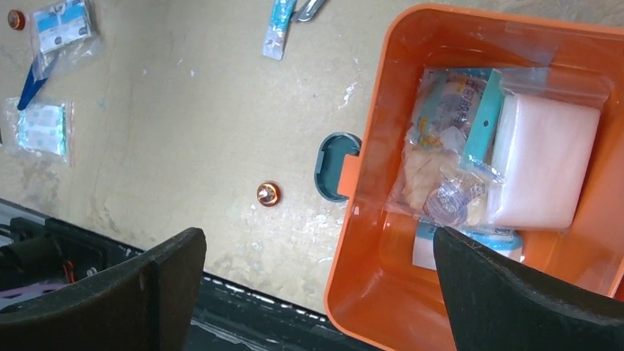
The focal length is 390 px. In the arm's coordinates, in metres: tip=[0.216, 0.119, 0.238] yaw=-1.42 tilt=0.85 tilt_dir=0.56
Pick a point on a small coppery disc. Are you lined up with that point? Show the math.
Small coppery disc: at (269, 192)
Where the gripper would land if it went straight down: (418, 182)
Offset right in the picture ≈ -0.160 m
Offset up in the picture ≈ -0.020 m
Picture right, in the arm's axes = (cos(yaw), sin(yaw)) = (cos(-1.42), sin(-1.42)) = (0.150, -0.989)
Picture up, in the arm's axes = (-sin(yaw), cos(yaw)) = (0.989, 0.150)
Move = offset right · picture right + offset up · picture up = -0.160 · (0.150, -0.989) + (-0.020) · (0.989, 0.150) = (-0.044, 0.155) m
New position = tip + move = (0.216, 0.119) + (-0.044, 0.155) = (0.172, 0.274) m
Length of the move = √((-0.044)² + 0.155²) = 0.161 m
Lined up (within 0.02 m)? 0.161 ≥ 0.02, so no
